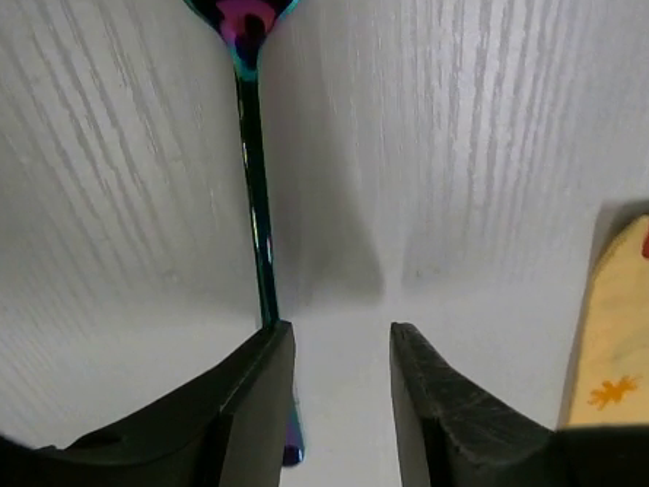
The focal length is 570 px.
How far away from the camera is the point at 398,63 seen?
0.376ft

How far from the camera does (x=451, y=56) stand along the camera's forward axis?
11.4cm

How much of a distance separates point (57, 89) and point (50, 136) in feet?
0.035

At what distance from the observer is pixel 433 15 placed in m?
0.109

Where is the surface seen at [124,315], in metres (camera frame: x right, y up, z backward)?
(-0.052, -0.019, -0.152)

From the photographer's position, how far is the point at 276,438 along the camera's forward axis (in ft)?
0.412

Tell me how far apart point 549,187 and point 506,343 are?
5.7cm

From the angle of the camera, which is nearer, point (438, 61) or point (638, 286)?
point (438, 61)

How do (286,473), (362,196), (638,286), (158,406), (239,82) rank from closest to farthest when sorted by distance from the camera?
1. (158,406)
2. (239,82)
3. (362,196)
4. (638,286)
5. (286,473)

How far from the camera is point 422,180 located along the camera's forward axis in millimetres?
132

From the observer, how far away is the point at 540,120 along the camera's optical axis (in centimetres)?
12.4

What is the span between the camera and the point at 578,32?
11.3cm

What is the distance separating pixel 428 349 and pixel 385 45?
0.061m

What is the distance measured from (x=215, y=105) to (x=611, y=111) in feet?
0.283

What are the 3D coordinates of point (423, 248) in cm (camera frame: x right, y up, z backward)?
(2.6, -0.1, -14.6)

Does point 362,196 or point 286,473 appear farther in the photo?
point 286,473

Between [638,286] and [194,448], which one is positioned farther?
[638,286]

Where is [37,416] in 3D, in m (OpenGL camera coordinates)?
(-0.088, -0.053, -0.176)

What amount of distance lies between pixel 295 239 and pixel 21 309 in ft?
0.237

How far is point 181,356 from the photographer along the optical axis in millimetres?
164

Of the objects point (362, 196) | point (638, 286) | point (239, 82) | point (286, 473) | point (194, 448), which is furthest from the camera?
point (286, 473)

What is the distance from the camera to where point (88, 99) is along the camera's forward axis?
0.115 m

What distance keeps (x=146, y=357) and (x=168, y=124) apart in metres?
0.074
